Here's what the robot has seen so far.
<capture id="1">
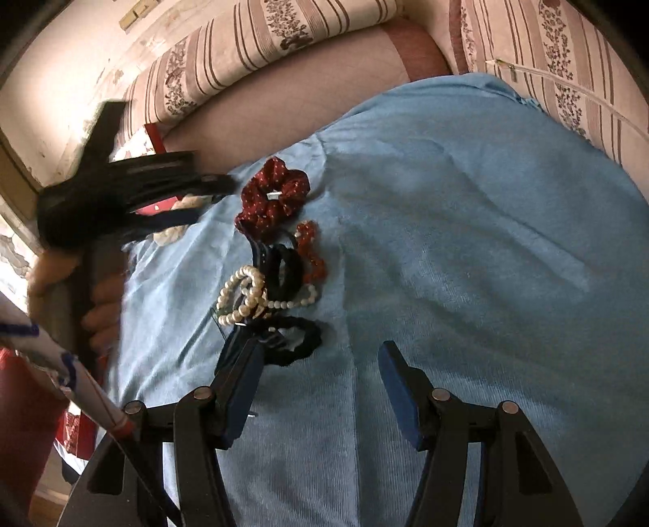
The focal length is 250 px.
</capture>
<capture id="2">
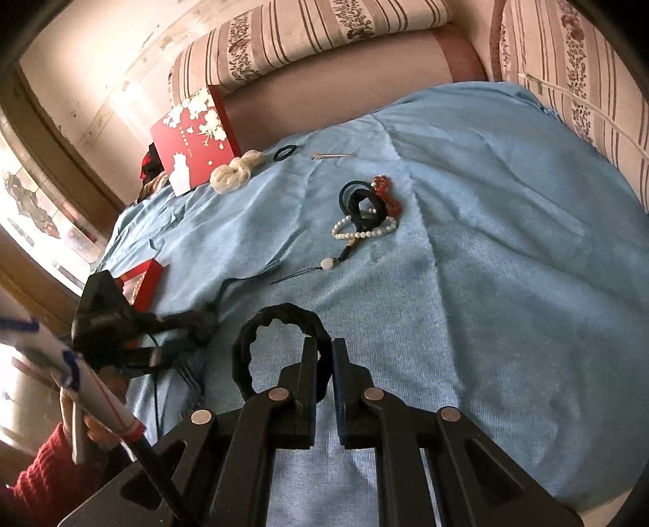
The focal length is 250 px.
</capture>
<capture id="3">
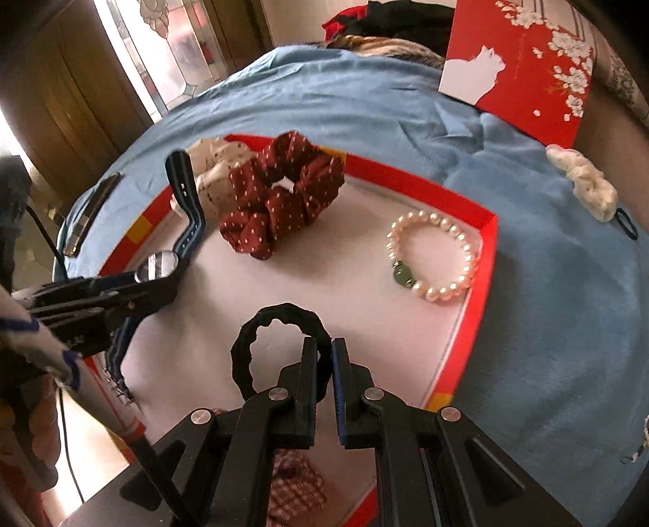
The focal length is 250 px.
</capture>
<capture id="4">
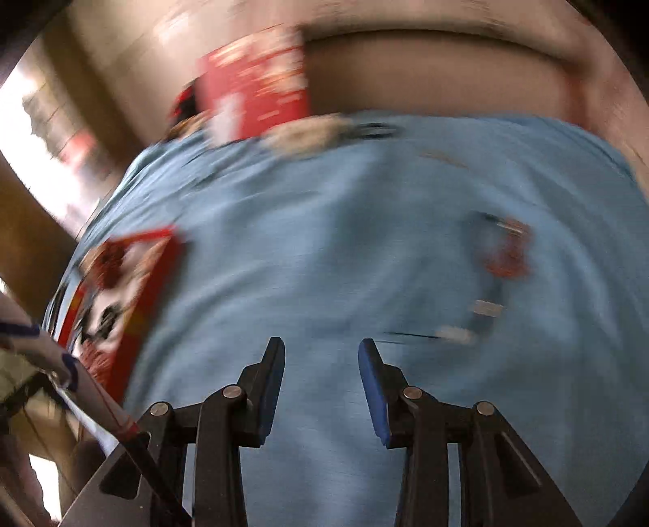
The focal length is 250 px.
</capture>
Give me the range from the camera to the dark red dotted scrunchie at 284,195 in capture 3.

14.9 cm

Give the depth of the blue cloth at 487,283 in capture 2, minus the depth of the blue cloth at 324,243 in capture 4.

-6.4 cm

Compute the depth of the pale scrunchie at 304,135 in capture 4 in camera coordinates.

32.5 cm

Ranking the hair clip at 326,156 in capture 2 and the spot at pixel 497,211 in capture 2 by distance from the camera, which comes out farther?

The hair clip at 326,156 in capture 2

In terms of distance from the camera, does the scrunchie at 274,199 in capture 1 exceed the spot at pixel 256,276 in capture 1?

Yes

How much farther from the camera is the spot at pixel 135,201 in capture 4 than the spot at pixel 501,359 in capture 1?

36.9 cm

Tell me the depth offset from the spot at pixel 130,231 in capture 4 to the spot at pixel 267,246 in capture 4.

-13.3 cm

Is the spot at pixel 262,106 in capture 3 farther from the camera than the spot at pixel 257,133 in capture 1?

No

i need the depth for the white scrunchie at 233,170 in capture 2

45.0 cm

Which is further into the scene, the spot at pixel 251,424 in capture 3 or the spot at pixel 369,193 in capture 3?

The spot at pixel 369,193 in capture 3

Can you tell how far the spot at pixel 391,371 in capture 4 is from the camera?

8.8 cm

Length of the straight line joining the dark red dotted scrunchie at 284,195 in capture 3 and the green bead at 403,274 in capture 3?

8.8 cm

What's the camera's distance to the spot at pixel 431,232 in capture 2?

21.2 cm

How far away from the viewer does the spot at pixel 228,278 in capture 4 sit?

24.2 cm

